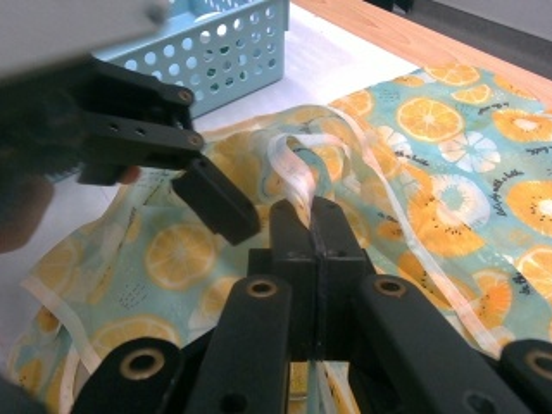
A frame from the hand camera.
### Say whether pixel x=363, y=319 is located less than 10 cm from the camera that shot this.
yes

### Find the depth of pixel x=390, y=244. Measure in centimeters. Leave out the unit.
22.1

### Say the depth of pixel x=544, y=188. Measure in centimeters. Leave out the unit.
25.7

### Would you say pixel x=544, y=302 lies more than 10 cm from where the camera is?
yes

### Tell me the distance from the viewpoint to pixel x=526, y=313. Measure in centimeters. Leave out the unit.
20.9

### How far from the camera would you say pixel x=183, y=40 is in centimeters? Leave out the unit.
27.1

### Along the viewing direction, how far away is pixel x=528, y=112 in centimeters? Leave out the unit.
30.5

